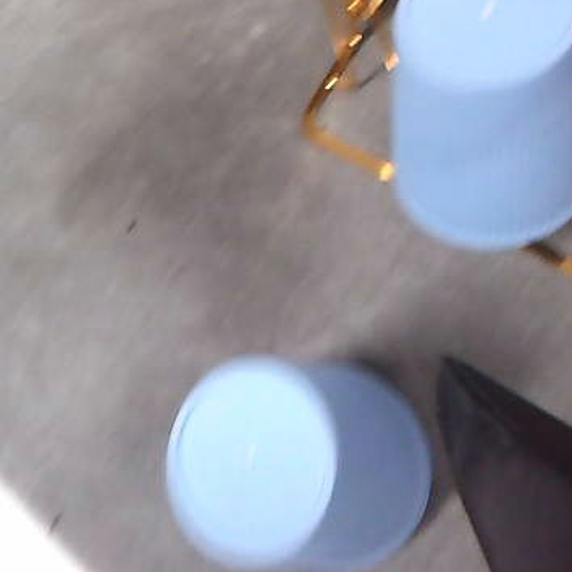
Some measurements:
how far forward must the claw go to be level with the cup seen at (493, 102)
Approximately 0.117 metres.

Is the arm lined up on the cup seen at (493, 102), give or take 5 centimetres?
No.

